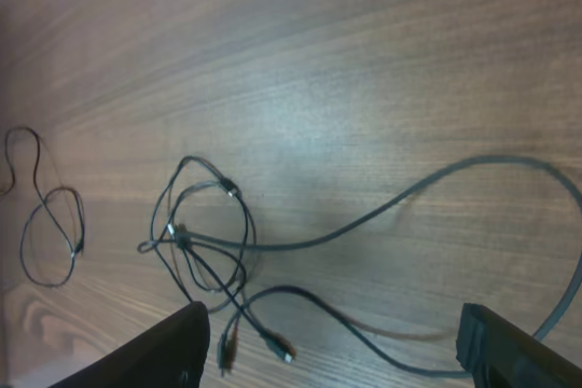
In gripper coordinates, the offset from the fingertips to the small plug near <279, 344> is 58 mm to the left, 196 mm down and 169 mm forward.
